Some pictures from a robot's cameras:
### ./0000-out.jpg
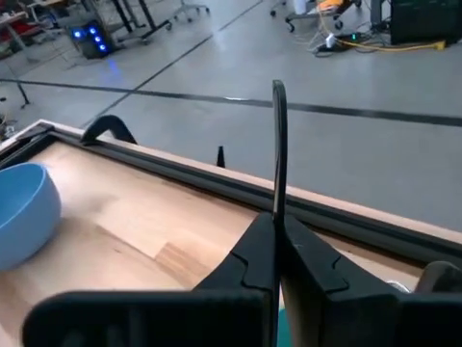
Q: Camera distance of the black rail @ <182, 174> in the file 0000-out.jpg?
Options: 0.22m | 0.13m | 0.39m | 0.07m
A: 0.39m
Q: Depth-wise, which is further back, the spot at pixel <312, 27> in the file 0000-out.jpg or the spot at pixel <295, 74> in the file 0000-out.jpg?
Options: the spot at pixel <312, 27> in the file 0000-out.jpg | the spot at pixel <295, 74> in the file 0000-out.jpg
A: the spot at pixel <312, 27> in the file 0000-out.jpg
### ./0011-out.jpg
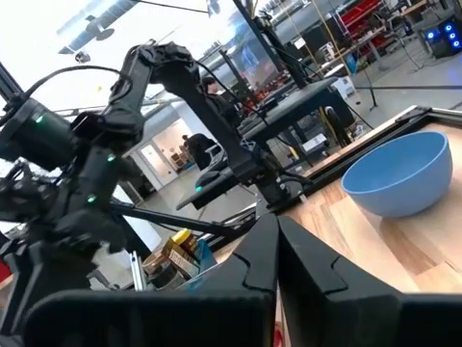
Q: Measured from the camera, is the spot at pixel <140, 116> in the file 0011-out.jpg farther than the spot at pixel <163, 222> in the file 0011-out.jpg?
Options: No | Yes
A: No
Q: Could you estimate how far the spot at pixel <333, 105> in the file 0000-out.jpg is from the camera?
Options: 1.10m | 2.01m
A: 2.01m
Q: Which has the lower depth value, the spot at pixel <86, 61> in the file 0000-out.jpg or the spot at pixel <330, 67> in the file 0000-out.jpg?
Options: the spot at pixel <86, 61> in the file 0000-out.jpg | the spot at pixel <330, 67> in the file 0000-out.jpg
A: the spot at pixel <330, 67> in the file 0000-out.jpg
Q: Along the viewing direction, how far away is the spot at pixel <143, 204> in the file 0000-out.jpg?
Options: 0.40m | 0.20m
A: 0.40m
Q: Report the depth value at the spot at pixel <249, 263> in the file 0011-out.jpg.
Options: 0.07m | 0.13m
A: 0.07m
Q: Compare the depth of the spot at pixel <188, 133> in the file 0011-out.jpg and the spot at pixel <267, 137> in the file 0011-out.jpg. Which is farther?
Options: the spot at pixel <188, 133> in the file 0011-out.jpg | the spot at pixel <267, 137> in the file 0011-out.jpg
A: the spot at pixel <188, 133> in the file 0011-out.jpg
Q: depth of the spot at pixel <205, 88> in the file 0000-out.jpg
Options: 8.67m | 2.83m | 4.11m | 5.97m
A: 2.83m
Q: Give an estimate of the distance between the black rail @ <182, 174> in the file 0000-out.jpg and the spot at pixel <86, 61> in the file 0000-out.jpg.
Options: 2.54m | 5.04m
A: 5.04m
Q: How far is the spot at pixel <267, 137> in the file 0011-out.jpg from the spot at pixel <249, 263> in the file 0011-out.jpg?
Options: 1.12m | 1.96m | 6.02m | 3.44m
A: 1.12m
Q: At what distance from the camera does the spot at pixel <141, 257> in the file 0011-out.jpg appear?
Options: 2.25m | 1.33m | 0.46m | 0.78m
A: 0.78m
